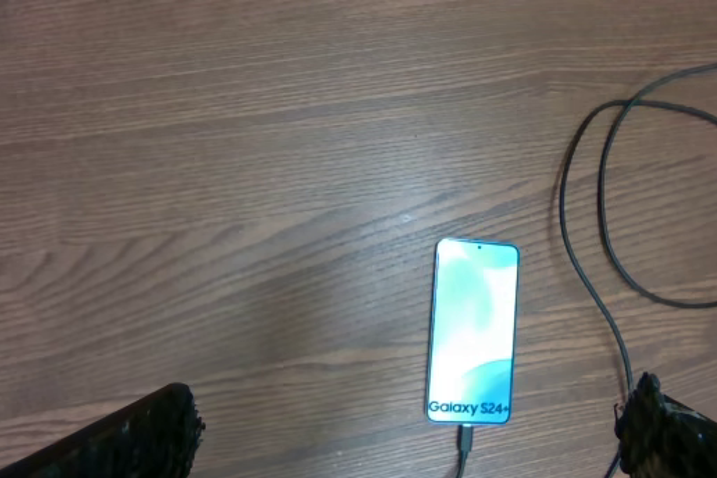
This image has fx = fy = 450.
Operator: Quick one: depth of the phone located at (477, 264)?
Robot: 39.9 cm
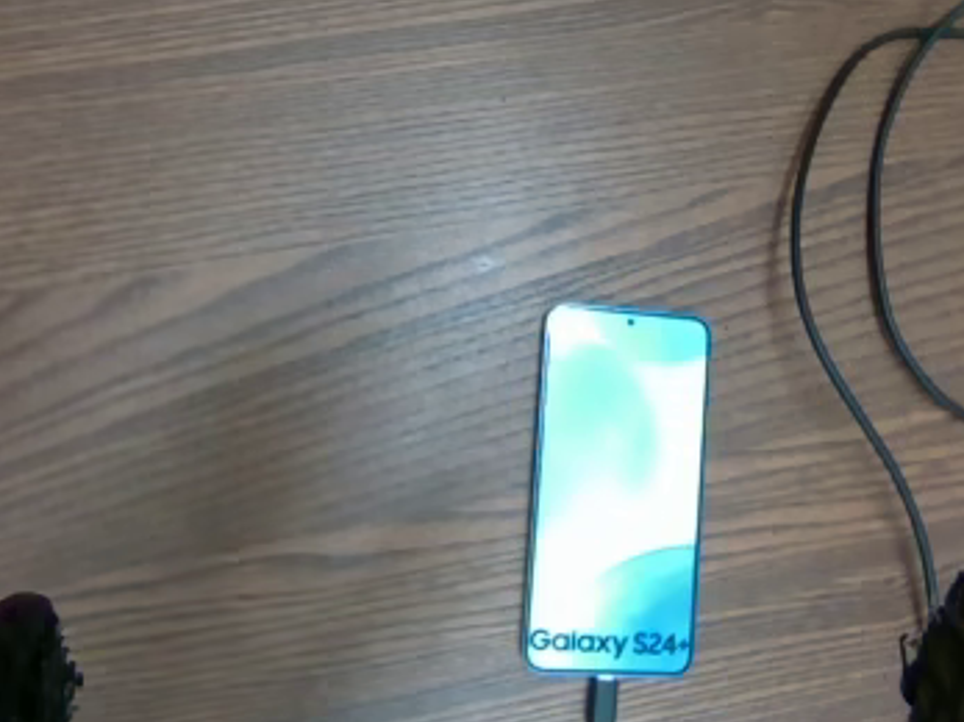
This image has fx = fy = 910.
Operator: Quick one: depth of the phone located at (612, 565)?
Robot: 39.1 cm
